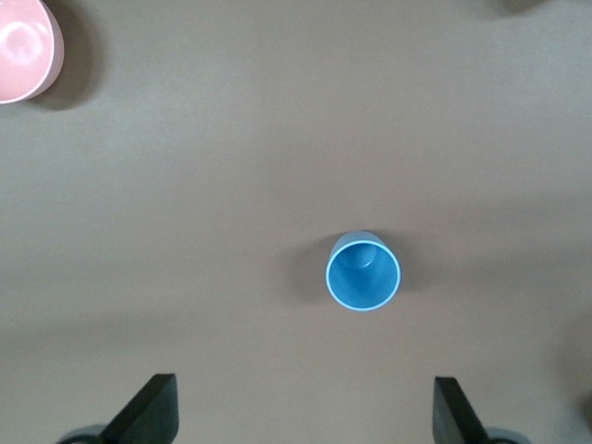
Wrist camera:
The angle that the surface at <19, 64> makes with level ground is 7°.
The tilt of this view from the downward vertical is 13°.
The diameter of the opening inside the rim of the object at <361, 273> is 70 mm.
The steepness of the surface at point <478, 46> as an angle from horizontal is 0°.
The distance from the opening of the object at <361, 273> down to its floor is 102 mm.
